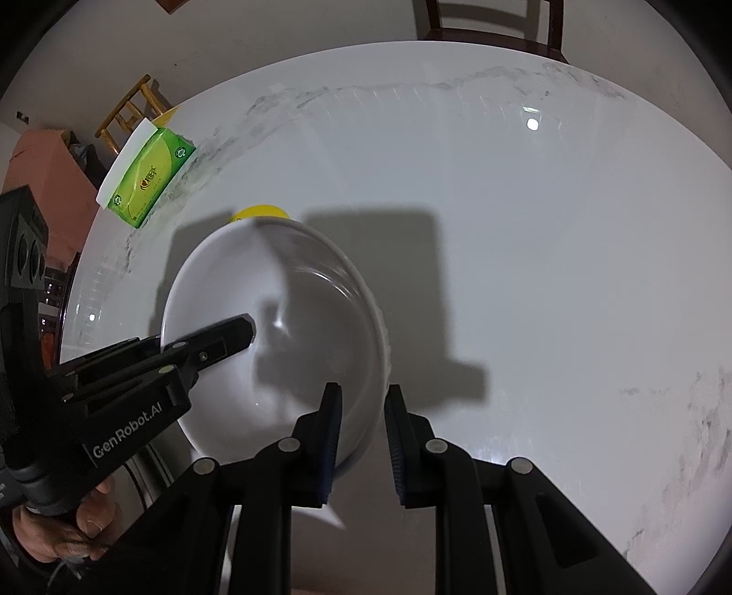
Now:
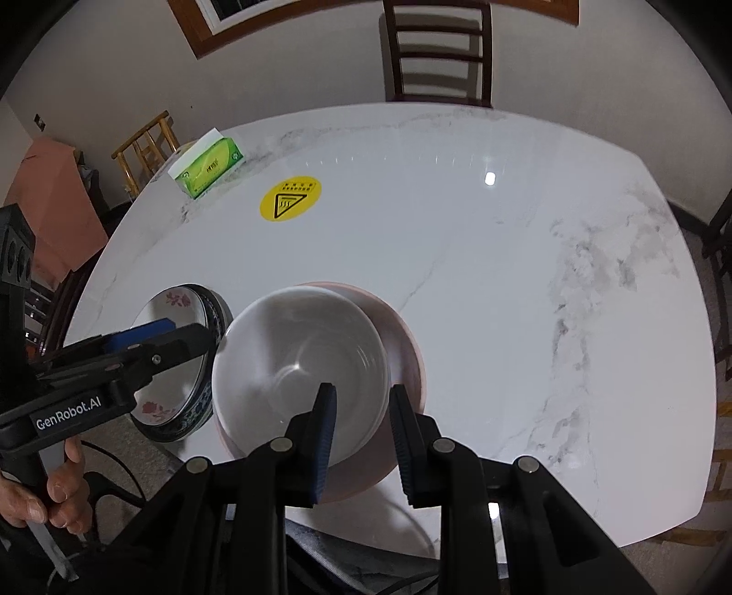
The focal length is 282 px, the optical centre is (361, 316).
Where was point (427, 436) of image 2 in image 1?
on the gripper
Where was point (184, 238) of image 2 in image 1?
[126, 305]
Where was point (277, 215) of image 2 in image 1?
hidden
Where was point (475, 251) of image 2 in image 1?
[578, 465]
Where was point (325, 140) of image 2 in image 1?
[315, 113]
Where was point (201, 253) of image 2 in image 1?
hidden
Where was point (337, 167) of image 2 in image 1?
[331, 184]
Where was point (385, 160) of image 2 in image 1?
[434, 173]
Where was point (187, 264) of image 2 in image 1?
hidden
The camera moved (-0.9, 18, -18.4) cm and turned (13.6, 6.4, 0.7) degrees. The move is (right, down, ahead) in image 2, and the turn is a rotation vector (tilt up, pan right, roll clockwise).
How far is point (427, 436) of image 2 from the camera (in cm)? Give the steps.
Same point in image 1: it moves with the camera, so can't triangulate
Estimated depth ≈ 8.6 cm
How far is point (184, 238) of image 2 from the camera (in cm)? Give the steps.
Same point in image 1: (126, 305)
Lens distortion: too large to triangulate
Estimated depth ≈ 40.1 cm
